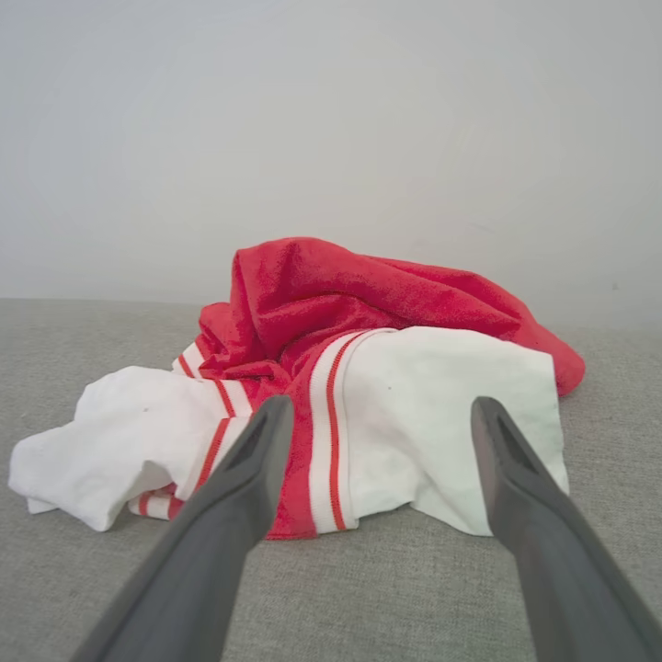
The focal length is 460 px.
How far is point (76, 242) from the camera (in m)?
0.64
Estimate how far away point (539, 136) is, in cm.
46.1
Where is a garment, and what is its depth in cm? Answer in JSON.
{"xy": [374, 336], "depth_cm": 20.4}
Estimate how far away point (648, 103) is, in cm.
42.6
